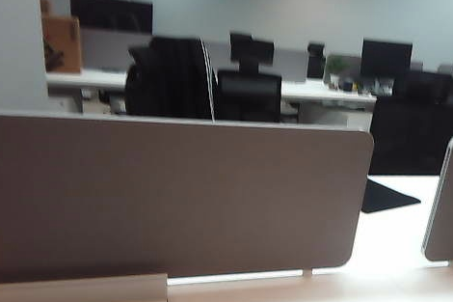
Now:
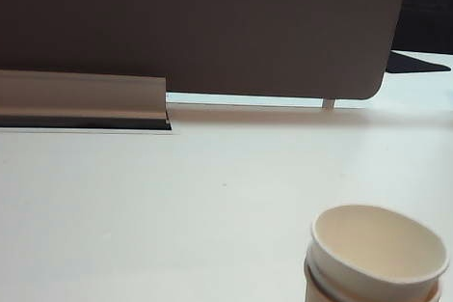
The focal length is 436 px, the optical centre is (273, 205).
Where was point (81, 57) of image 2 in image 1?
[97, 261]
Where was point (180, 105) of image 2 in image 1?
[180, 288]
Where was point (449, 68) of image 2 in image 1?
[419, 201]
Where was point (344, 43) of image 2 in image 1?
[318, 228]
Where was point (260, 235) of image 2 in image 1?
out of view
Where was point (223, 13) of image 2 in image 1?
[215, 217]
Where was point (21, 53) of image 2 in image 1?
[47, 263]
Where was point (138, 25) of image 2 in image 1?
[145, 233]
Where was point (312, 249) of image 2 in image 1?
out of view
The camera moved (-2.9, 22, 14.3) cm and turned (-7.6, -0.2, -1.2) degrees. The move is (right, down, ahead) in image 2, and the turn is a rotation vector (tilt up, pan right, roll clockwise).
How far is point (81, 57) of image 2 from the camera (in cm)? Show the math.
Same point in image 1: (97, 261)
Lens distortion: small
With the camera's turn undone = (97, 261) rotated by (7.6, 0.2, 1.2) degrees = (100, 199)
Shift in y = 199 - 57 = 142 px
Pixels from centre = 199 - 205 = -6 px
Depth = (focal length * move down - pixels from centre * move ahead) / shift = (436 * 22 - (-6) * 14.3) / 142 = (9592 - (-85.8)) / 142 = 9677.8 / 142 = 68.2 cm
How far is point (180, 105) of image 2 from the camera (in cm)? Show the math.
Same point in image 1: (180, 288)
Lens distortion: small
With the camera's turn undone = (180, 288) rotated by (7.6, 0.2, 1.2) degrees = (182, 227)
Shift in y = 227 - 105 = 122 px
Pixels from centre = 227 - 205 = 22 px
Depth = (focal length * move down - pixels from centre * move ahead) / shift = (436 * 22 - 22 * 14.3) / 122 = (9592 - 314.6) / 122 = 9277.4 / 122 = 76.0 cm
